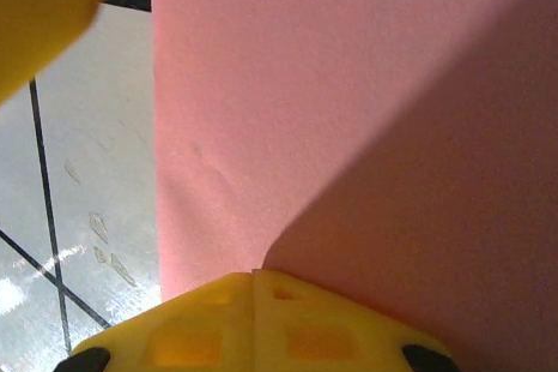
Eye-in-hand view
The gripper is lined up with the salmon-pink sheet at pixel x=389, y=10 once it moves 0.7 in to the right and 2.3 in up.
